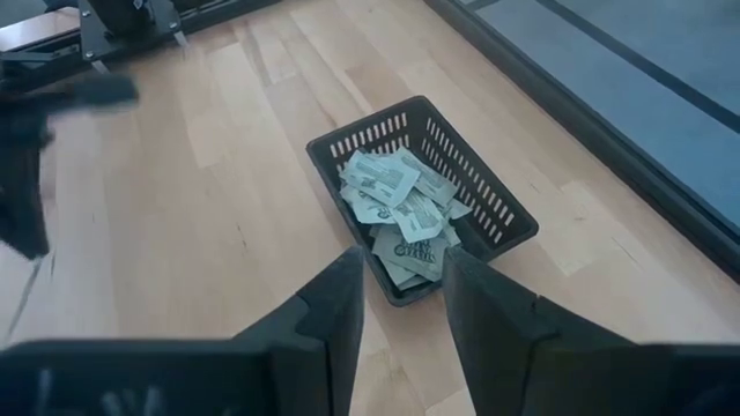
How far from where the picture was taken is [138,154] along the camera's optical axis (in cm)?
40.0

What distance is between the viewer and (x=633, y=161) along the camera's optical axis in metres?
0.31

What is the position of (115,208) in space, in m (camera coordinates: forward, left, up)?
(0.364, 0.246, 0.000)

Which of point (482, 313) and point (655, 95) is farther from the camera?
point (655, 95)

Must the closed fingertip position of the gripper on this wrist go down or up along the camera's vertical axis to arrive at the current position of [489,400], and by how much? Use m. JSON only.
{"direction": "down", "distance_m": 0.021}

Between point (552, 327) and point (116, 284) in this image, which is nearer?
point (552, 327)

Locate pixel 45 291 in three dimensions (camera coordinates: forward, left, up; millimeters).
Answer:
(323, 279, -72)

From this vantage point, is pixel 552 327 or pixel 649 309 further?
pixel 649 309

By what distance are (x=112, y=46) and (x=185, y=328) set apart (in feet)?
1.28

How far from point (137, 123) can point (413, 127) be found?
0.32 m

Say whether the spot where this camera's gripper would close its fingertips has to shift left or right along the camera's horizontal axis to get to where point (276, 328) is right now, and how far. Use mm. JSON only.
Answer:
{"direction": "left", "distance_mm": 25}

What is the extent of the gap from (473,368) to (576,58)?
6.060 ft

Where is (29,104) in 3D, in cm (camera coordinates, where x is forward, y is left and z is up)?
(22.3, 20.2, 6.2)

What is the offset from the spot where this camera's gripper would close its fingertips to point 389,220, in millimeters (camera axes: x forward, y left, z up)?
(168, -5, 10)

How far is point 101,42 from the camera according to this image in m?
0.48

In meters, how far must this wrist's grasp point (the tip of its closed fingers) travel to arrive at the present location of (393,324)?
0.18

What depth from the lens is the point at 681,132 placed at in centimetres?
132.8

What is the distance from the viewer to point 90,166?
15.63 inches

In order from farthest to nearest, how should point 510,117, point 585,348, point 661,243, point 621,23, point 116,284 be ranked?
point 621,23
point 510,117
point 116,284
point 661,243
point 585,348

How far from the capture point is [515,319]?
6.6 cm

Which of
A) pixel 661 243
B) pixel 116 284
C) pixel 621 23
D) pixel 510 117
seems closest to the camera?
pixel 661 243

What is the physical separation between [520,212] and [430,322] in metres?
0.10

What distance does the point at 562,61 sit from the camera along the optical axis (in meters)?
1.57

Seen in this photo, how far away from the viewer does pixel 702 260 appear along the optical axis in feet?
0.92

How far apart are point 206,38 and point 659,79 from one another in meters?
1.69

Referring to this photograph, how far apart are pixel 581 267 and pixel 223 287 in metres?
0.28

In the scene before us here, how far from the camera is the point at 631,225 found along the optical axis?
0.30m
